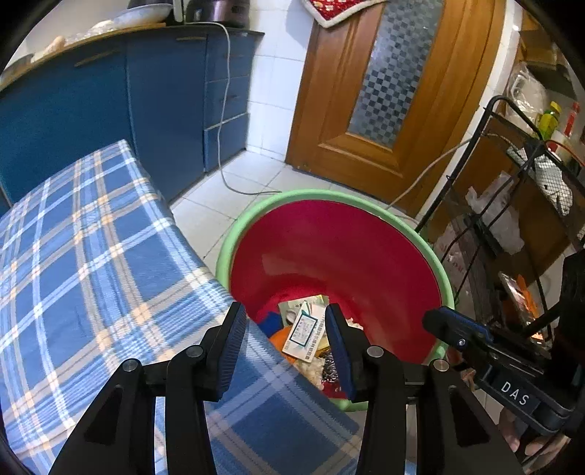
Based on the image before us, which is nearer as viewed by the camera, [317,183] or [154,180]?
[154,180]

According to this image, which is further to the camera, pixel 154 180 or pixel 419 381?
pixel 154 180

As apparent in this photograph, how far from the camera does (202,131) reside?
883 mm

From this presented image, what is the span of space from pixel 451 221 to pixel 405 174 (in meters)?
0.75

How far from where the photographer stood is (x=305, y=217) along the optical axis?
11.11 inches

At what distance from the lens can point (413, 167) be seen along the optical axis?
1.00 meters

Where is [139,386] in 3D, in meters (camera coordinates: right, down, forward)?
(-0.051, 0.047, 0.054)

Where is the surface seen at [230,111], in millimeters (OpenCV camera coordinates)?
(-296, -718, 996)

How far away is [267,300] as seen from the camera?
15.93 inches

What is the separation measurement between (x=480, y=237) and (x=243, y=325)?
0.48 meters

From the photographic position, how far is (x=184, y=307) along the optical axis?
0.441 feet

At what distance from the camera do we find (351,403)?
137mm

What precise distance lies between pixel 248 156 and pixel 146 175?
1184 mm

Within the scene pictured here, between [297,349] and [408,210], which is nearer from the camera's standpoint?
[297,349]

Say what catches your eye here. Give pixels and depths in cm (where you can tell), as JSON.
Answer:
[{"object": "white labelled packet", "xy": [305, 334], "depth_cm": 33.0}, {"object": "trash bin", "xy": [329, 256], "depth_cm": 35.1}, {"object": "black wire rack", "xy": [485, 129]}, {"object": "wooden door", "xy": [384, 91], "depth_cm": 78.9}, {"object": "blue plaid cloth", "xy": [91, 274]}]

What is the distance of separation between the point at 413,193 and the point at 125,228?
4.292 ft

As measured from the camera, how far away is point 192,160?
3.062 ft

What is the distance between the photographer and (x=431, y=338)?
7.32 inches
